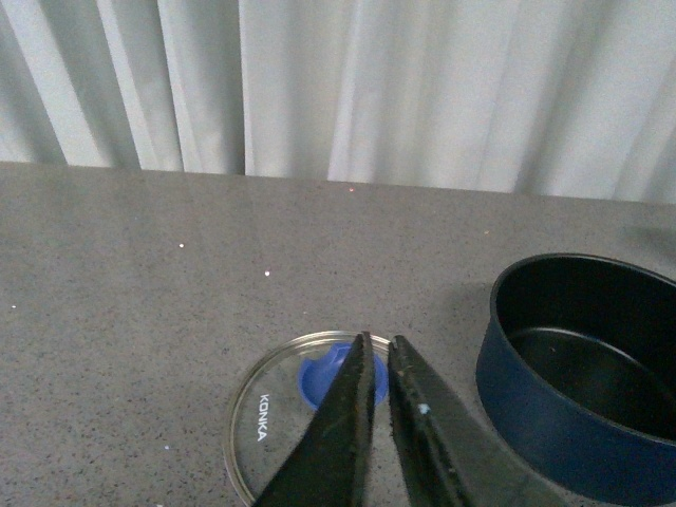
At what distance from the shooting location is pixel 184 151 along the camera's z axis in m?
0.64

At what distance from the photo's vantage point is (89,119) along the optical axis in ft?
2.07

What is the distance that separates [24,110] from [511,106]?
73.6 cm

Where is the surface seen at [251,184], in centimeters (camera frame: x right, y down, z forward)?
(-13.0, -11.5, 64.5)

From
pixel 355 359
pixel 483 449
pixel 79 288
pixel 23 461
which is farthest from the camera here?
pixel 79 288

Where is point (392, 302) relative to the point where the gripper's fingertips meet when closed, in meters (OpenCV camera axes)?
(0.046, 0.021, 0.319)

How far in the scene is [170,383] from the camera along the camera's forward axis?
335mm

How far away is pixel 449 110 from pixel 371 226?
7.65 inches

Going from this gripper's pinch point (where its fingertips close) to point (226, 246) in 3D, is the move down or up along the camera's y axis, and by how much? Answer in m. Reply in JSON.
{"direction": "up", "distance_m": 0.037}

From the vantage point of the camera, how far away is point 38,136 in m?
0.69

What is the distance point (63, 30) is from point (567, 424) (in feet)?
2.35

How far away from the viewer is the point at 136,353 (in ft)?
1.19

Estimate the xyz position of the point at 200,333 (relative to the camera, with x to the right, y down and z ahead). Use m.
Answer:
(-0.124, 0.067, 0.382)

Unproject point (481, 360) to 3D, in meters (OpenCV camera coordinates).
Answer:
(0.113, 0.079, 0.330)

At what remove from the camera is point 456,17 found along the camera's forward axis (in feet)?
1.65

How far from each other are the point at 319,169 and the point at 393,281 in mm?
275

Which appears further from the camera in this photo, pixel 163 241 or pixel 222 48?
pixel 222 48

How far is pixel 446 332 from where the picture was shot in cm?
38.8

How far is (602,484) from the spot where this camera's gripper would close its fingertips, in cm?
24.5

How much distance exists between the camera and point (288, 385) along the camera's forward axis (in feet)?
1.10

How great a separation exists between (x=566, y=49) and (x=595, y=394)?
16.82 inches

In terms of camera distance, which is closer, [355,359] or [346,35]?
[355,359]

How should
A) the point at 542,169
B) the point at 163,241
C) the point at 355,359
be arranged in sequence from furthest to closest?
the point at 542,169 → the point at 163,241 → the point at 355,359

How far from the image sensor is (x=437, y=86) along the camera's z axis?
1.835ft

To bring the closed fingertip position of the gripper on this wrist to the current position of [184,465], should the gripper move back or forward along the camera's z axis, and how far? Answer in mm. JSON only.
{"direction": "forward", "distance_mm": 178}

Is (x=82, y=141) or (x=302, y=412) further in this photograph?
(x=82, y=141)

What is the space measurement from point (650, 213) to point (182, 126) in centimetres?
67.8
